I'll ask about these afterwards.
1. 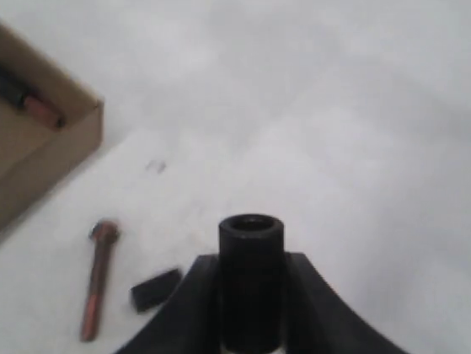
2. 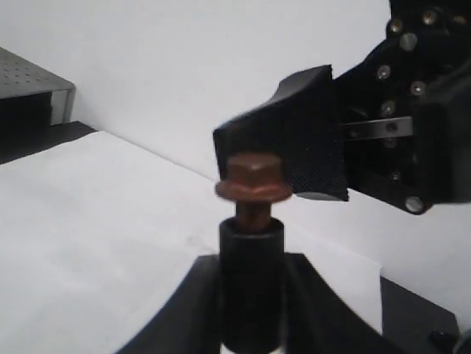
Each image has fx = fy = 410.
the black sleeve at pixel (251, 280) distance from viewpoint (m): 0.10
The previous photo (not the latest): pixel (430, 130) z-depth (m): 0.54
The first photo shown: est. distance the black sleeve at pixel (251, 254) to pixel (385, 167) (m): 0.40
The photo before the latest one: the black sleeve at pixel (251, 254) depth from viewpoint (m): 0.11
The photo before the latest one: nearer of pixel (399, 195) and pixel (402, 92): pixel (399, 195)
